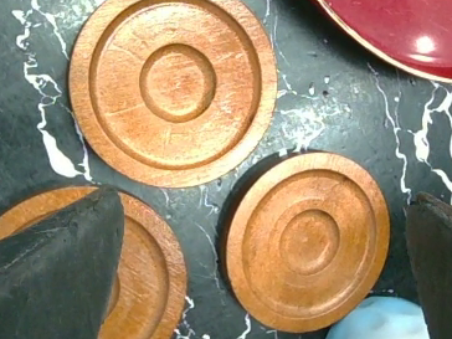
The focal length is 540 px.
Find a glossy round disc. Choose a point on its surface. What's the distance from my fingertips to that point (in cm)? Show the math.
Where the fingertips would meet: at (262, 199), depth ≈ 14.9 cm
Glossy round disc: at (173, 73), depth ≈ 28.1 cm
Forward = object depth - fingertip depth = 28.1 - 14.9 = 13.2 cm
Right of the fingertips ≈ -4.9 cm
Down from the fingertips ≈ -5.0 cm
Straight-line distance = √(forward² + right² + down²) = √(13.2² + (-4.9)² + (-5.0)²) = 14.9 cm
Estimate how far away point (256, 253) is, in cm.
30.8
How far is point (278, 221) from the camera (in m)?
0.313
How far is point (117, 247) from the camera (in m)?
0.146
